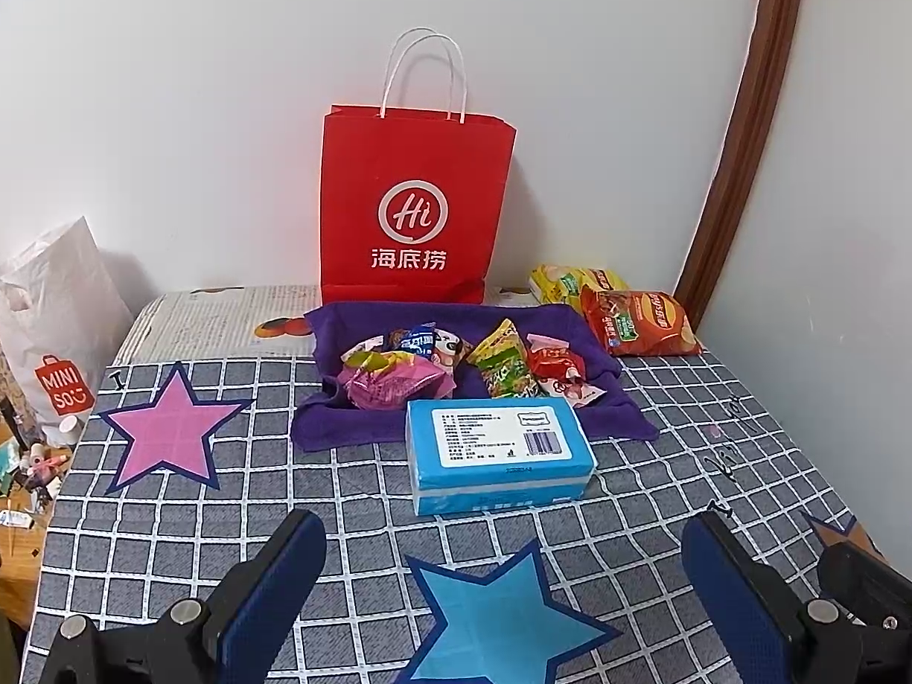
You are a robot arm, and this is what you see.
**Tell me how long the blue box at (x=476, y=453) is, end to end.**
about 15.9 cm

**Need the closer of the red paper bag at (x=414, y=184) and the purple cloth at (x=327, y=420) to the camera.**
the purple cloth

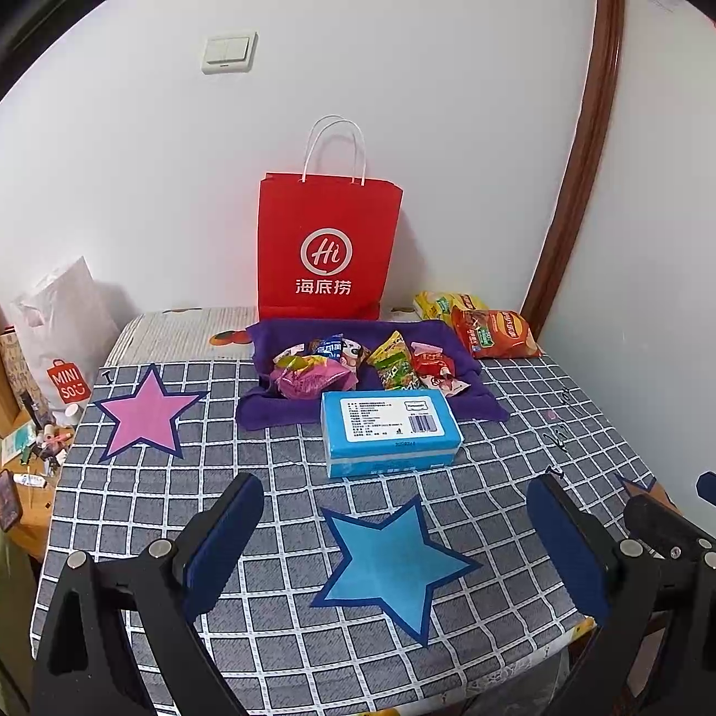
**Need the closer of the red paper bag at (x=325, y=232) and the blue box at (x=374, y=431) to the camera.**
the blue box

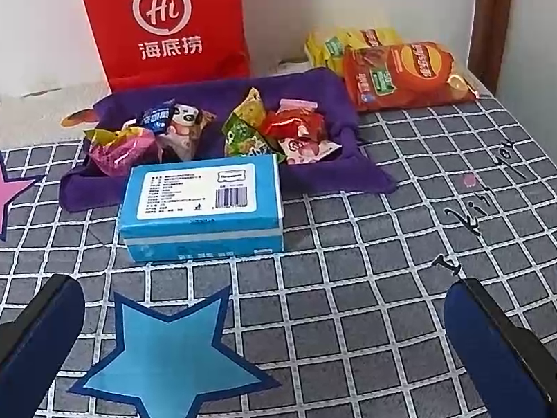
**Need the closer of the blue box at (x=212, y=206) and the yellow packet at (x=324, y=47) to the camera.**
the blue box

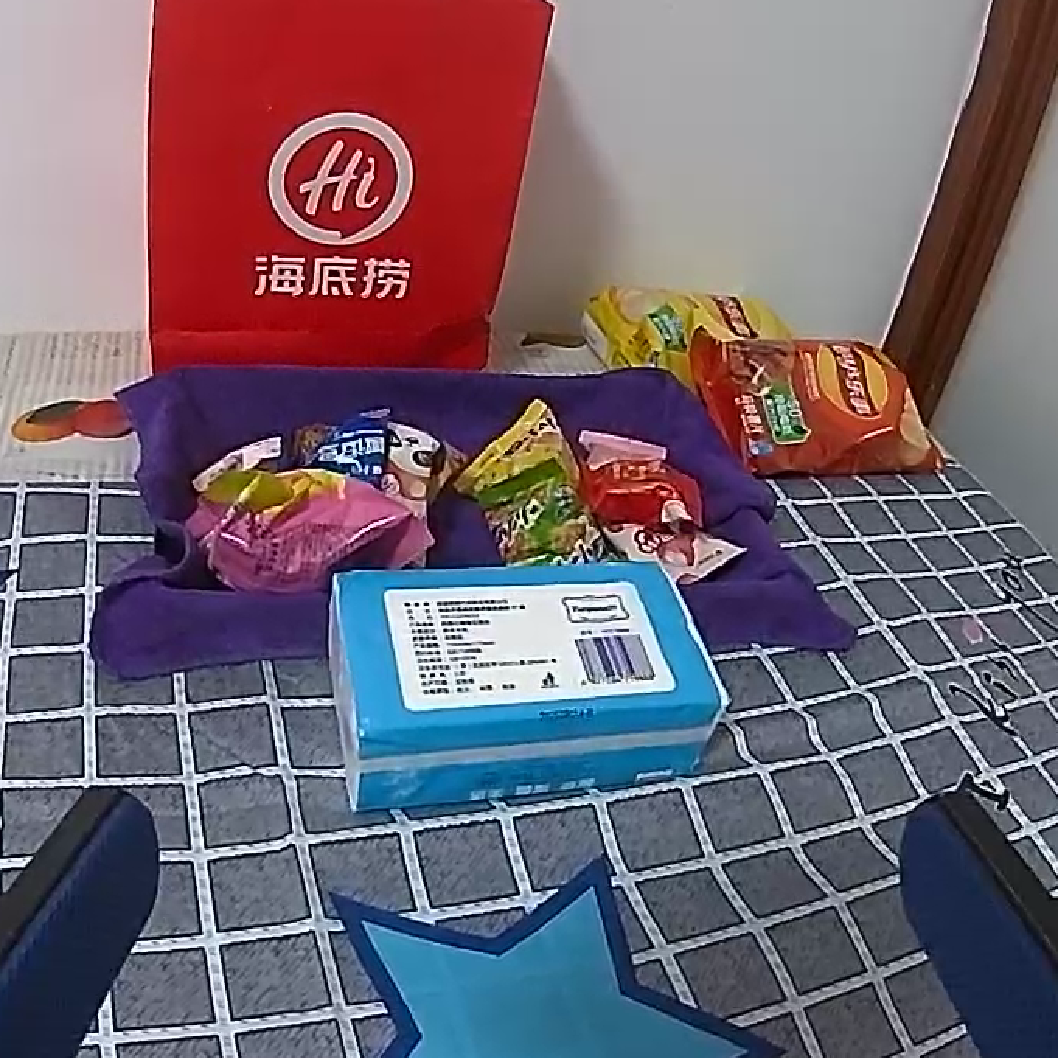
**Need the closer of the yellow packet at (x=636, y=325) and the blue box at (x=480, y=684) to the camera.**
the blue box

